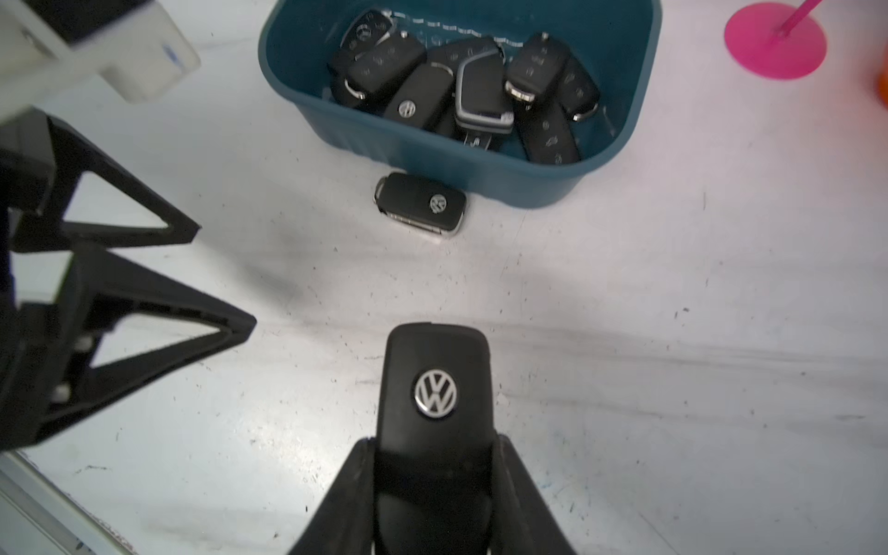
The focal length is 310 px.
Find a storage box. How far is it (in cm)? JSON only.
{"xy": [503, 177], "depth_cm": 19.2}
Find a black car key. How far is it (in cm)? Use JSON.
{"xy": [435, 384], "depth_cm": 8.9}
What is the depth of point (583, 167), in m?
0.173
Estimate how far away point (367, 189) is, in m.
0.252
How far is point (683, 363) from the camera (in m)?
0.200
